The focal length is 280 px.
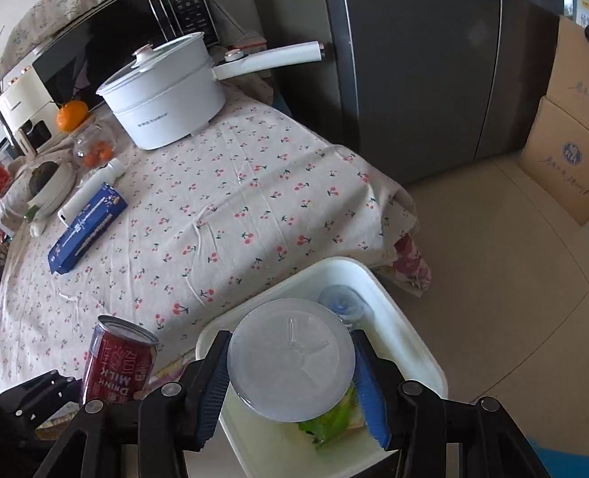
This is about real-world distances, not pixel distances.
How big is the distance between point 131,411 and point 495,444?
0.346 ft

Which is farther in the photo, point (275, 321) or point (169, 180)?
point (169, 180)

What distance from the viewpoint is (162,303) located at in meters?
0.270

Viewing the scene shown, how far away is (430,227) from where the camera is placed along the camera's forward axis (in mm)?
622

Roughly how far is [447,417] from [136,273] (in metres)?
0.352

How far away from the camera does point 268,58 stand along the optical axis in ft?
1.358

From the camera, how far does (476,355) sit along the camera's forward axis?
430 millimetres

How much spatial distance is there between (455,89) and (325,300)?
539mm

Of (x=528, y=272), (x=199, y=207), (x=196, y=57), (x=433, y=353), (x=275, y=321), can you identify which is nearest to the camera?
(x=275, y=321)

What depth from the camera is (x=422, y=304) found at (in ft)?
1.698

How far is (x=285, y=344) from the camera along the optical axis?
0.311 feet

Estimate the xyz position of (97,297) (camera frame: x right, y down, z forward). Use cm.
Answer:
(-26.9, 7.3, 29.9)

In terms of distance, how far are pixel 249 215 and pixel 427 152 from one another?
1.637 ft

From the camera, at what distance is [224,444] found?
417 millimetres

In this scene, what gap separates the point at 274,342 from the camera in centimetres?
9.5

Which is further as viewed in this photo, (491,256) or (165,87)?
(491,256)

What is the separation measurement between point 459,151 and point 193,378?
31.14 inches

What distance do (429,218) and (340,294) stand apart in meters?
0.430

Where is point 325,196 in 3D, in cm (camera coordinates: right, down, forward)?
(3.5, -4.8, 30.7)

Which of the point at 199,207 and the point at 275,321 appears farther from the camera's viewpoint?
the point at 199,207

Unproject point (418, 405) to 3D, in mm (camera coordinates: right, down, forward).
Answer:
(36, 46, 62)

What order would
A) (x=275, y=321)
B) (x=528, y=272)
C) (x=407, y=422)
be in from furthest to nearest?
(x=528, y=272)
(x=275, y=321)
(x=407, y=422)

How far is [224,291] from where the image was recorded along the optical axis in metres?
0.278
